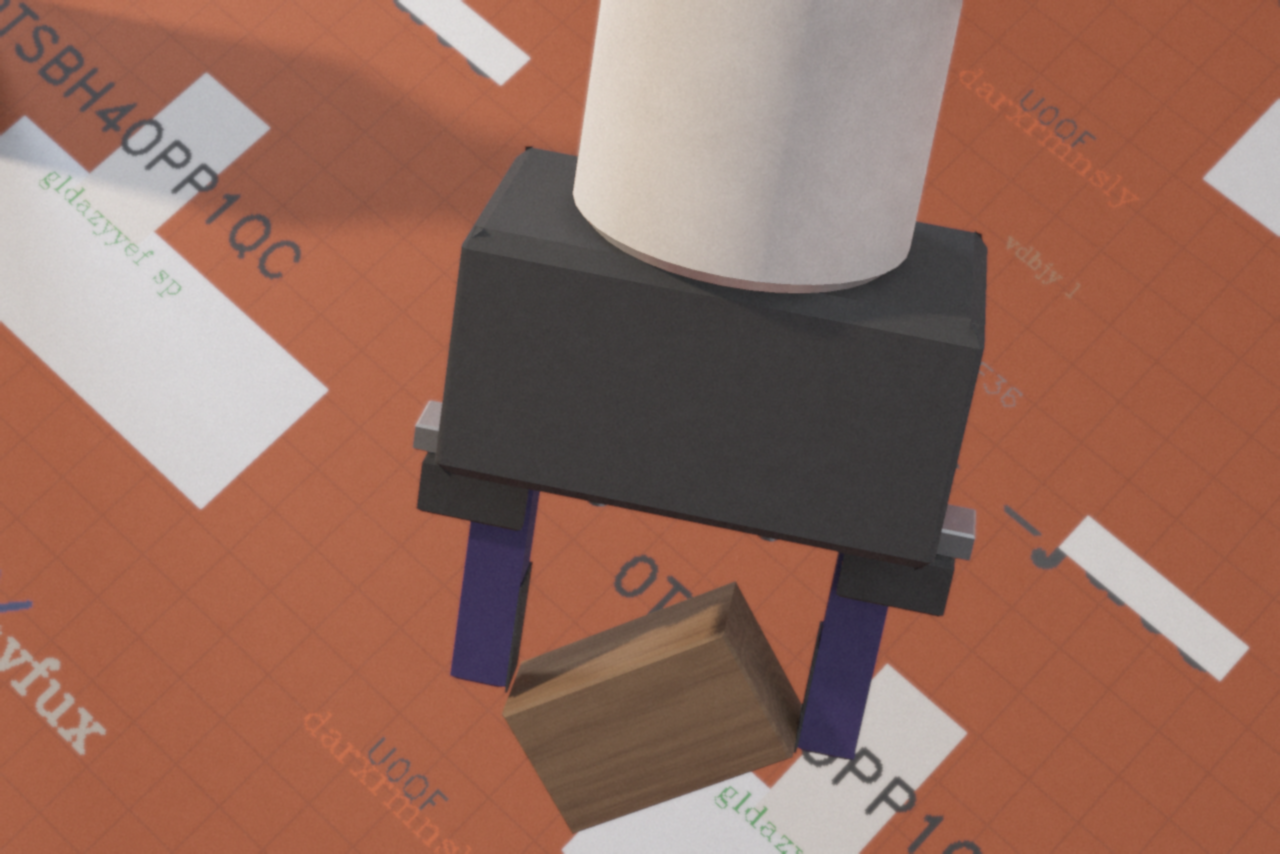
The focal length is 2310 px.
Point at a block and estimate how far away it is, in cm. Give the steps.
Position in the image: (654, 709)
Endpoints: (528, 758), (779, 663)
Apparent size = √((779 − 528)² + (758 − 663)²) = 268 px
Physical size ≈ 5.7 cm
Distance from the camera = focal length × physical size / apparent size = 2310 × 5.7 / 268 = 49.1 cm
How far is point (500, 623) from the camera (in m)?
0.484
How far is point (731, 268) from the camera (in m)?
0.414
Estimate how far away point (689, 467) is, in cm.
43.8
